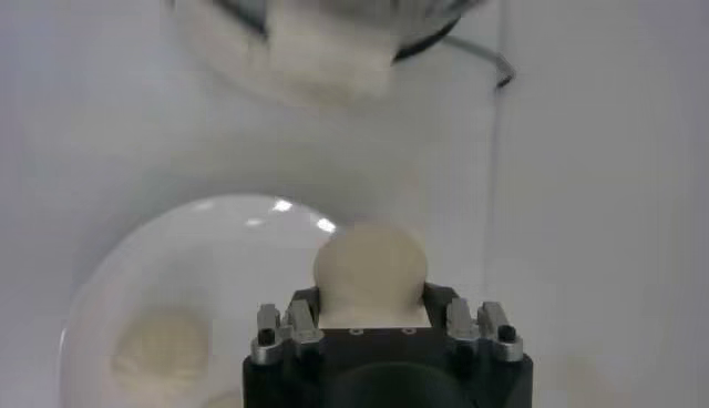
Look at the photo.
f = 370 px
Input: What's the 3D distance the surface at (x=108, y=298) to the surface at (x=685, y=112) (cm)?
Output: 98.4 centimetres.
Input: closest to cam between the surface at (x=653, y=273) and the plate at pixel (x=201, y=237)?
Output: The plate at pixel (x=201, y=237).
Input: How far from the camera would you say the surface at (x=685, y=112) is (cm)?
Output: 71.0 centimetres.
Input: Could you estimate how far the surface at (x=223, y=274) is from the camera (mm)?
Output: 391 millimetres.
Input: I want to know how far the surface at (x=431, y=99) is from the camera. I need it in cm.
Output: 51.3 centimetres.
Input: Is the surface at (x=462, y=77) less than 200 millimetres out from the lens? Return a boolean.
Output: False
